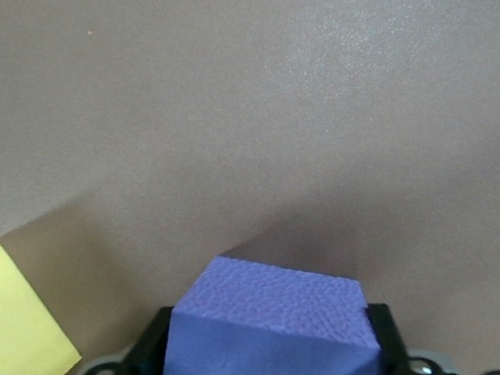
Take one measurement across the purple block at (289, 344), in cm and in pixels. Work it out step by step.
Physical size ~ 6.0 cm
Opposite edges: (168, 344), (376, 344)
Apparent size = 376 - 168 = 208 px
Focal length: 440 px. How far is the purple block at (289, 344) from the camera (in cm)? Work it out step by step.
Distance = focal length * physical size / apparent size = 440 * 6.0 / 208 = 12.7 cm
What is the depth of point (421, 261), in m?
0.180
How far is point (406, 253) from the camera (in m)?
0.180
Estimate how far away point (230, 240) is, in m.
0.181
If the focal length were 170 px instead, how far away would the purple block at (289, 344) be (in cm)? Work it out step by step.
Distance = focal length * physical size / apparent size = 170 * 6.0 / 208 = 4.9 cm
